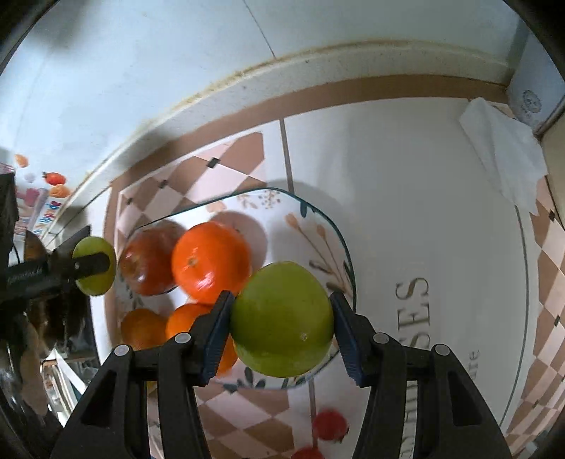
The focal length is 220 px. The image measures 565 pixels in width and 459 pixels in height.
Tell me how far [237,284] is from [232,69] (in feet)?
0.684

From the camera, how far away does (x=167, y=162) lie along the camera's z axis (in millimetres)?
249

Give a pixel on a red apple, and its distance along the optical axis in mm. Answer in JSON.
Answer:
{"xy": [150, 261], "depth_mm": 157}

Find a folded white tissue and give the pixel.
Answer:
(505, 159)

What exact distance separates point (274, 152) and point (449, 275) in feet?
0.624

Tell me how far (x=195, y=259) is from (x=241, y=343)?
0.230ft

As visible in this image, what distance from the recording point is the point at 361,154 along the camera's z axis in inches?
6.70

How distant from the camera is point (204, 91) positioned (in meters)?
0.190

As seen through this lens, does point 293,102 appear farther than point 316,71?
Yes

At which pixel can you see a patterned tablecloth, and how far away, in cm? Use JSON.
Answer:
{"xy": [405, 211], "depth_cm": 15.2}

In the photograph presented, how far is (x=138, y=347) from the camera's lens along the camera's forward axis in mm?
150

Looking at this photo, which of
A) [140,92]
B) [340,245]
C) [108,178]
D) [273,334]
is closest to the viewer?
[273,334]

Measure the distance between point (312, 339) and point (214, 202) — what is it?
137mm

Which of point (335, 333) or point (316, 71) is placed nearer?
point (335, 333)

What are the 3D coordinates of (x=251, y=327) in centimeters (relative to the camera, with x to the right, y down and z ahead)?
(-1.4, 4.0, 9.3)

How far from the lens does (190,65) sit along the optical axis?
0.497ft

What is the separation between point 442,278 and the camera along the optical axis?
135 millimetres

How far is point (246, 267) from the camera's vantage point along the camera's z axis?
154 mm

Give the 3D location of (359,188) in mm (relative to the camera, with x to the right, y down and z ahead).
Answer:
(64, -42, 167)

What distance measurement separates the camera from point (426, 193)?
148mm
